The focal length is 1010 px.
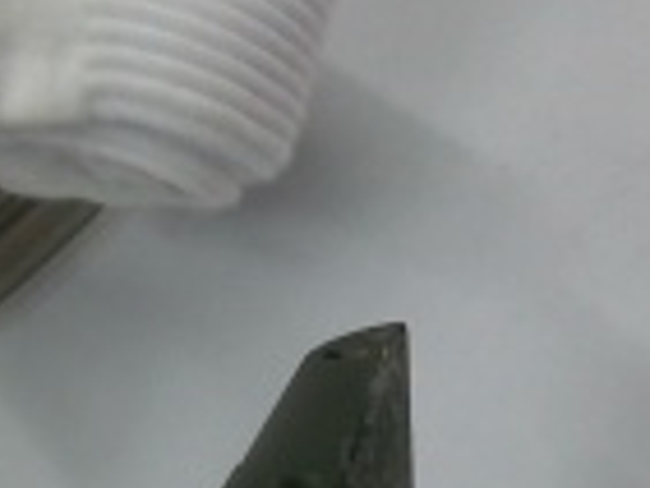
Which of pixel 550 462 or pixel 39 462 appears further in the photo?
pixel 39 462

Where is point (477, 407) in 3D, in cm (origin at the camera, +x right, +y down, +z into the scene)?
(2.5, 2.7, 16.2)

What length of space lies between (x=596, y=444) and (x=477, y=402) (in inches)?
0.87

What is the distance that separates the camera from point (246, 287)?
19.8cm

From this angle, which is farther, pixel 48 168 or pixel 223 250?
pixel 223 250

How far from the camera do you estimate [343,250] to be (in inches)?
7.63

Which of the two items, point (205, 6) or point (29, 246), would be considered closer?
point (205, 6)

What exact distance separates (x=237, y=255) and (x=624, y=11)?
3.66 inches

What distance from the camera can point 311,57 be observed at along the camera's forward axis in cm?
15.5

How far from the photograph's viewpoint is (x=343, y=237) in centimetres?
19.6

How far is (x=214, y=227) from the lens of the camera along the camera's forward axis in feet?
0.69

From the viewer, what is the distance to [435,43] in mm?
220

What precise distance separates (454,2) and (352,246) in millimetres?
67

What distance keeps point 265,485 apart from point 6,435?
138 millimetres

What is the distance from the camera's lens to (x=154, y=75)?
14.7 centimetres

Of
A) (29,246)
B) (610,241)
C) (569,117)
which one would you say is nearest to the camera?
(610,241)

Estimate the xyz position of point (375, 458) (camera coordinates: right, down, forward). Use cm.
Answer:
(0.4, 1.8, 8.3)

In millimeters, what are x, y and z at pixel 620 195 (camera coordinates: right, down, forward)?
(53, -9, 176)

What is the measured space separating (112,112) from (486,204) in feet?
0.23

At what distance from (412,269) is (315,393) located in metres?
0.10

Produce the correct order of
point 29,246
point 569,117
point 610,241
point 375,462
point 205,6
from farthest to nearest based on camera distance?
point 29,246 > point 569,117 > point 610,241 > point 205,6 > point 375,462

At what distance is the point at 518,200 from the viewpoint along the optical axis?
0.18 meters

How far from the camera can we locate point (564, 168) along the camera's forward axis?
0.18m
